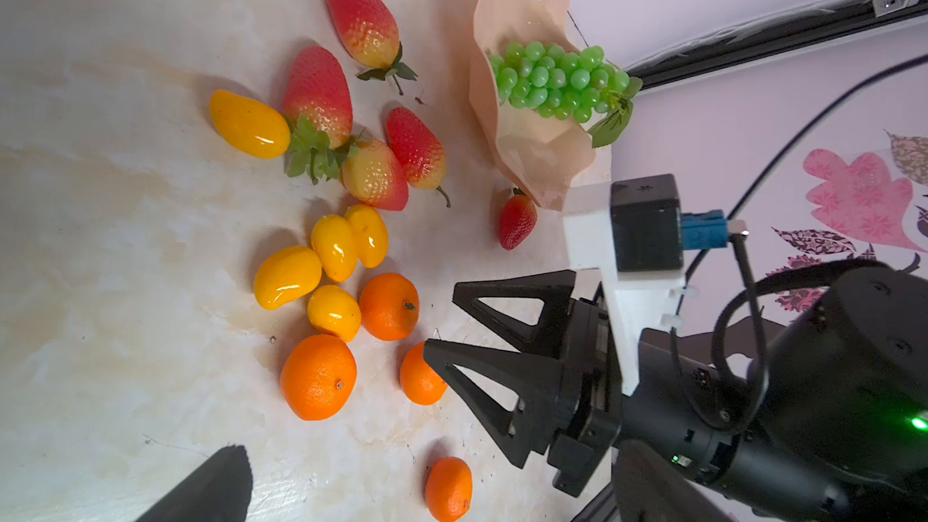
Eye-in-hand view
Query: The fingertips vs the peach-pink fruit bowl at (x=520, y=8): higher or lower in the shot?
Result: lower
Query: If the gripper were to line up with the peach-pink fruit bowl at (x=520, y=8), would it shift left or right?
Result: right
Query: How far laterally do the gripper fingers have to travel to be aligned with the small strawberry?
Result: right: 9.2cm
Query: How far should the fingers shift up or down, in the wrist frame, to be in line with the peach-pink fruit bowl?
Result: up: 11.7cm
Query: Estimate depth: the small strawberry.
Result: 39.2cm
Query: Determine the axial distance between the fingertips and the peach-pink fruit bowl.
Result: 41.2cm
